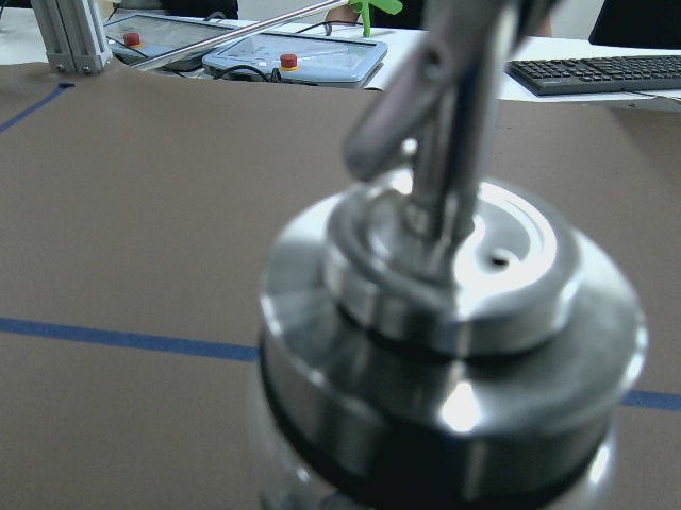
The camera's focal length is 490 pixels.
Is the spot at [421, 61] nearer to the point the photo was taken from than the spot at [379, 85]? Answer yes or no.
yes
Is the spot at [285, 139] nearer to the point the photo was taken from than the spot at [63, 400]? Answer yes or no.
no
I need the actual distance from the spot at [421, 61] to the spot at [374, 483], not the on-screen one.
8.9 cm
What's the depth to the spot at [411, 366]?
10.2 cm
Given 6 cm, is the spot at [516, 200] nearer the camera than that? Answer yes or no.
no
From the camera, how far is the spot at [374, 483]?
10.9 cm
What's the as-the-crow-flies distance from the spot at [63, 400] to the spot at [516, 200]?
23.2 cm
